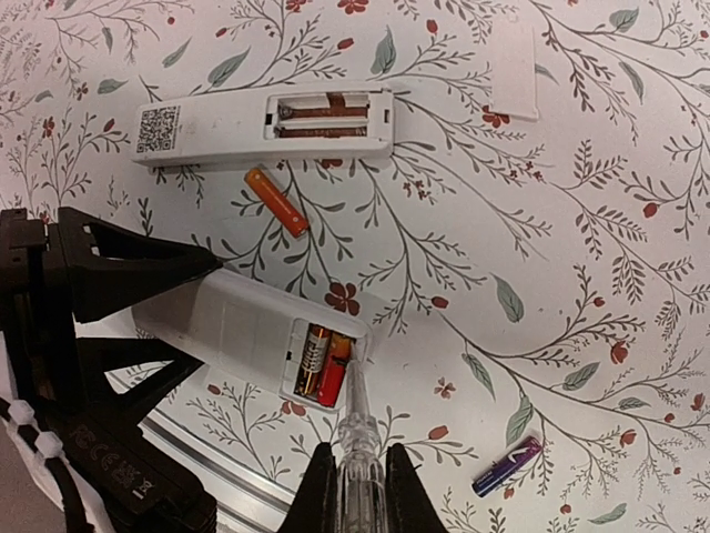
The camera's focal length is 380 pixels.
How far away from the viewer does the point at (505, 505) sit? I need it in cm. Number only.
18
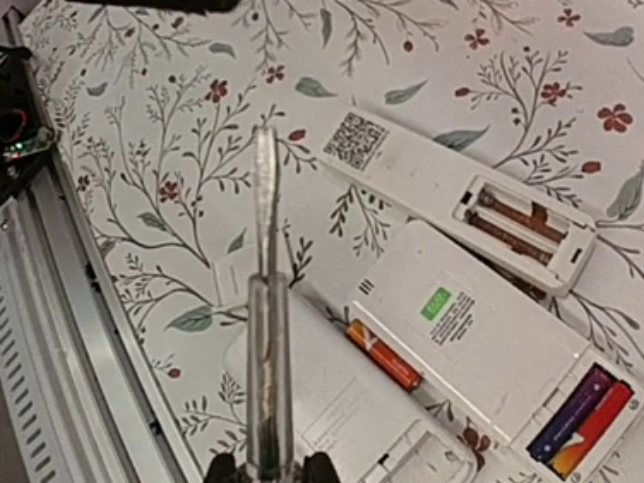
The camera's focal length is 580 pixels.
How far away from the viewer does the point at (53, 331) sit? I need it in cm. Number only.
37
